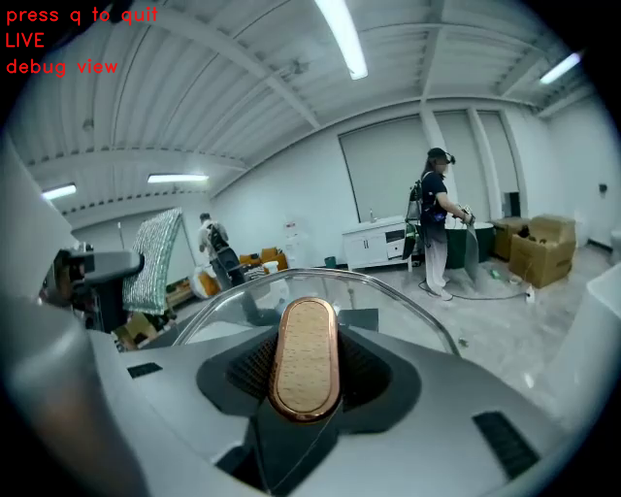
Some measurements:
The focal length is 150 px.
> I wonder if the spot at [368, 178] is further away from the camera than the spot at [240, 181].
no
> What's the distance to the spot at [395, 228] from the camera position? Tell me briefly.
Roughly 1.90 m.
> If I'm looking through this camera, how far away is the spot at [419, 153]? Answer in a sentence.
It's about 1.85 m away.
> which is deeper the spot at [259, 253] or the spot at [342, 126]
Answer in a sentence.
I'd go with the spot at [259, 253].
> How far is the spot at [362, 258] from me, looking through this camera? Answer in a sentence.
It's roughly 2.21 m from the lens.
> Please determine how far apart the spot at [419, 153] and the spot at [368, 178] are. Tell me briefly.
Estimated: 1.02 m.
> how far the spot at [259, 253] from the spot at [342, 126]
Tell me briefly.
Around 3.37 m.
